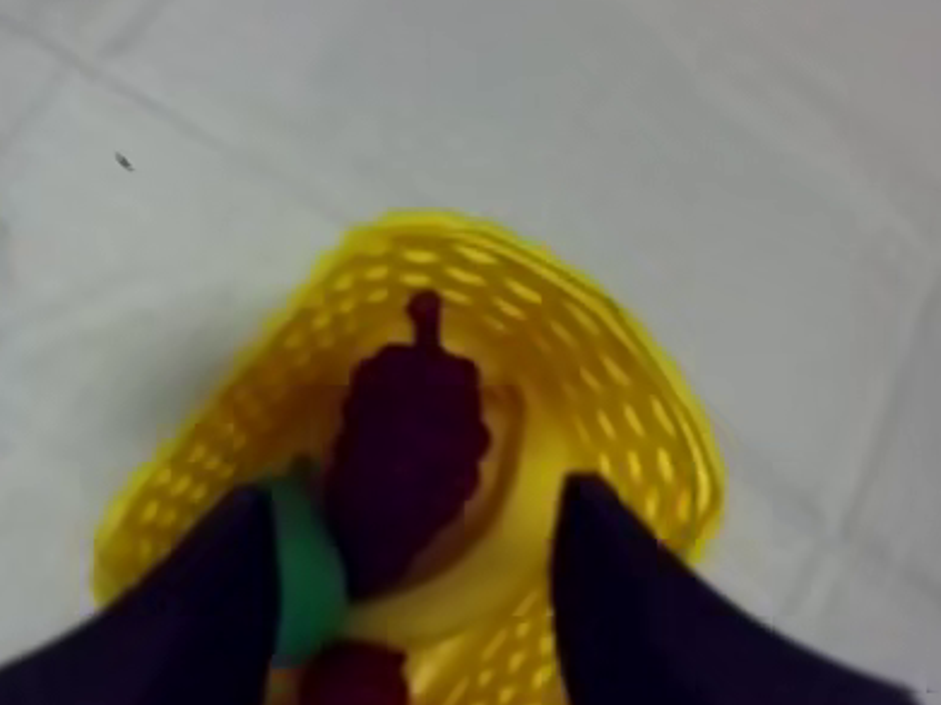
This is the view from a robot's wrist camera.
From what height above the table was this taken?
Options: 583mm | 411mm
411mm

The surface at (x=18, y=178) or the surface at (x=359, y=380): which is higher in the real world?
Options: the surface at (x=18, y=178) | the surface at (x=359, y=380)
the surface at (x=359, y=380)

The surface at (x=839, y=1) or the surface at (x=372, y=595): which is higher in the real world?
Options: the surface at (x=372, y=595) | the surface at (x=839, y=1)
the surface at (x=839, y=1)

